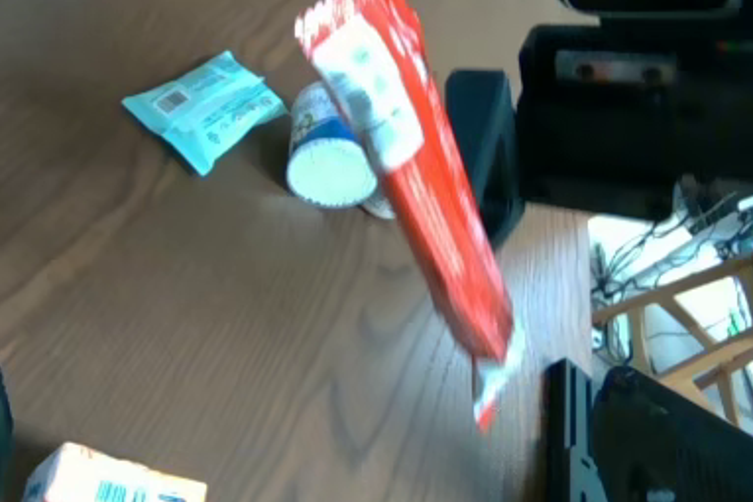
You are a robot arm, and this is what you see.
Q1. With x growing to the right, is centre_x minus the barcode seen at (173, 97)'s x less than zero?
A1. No.

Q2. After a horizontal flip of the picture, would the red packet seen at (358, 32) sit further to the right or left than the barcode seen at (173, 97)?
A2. Left.

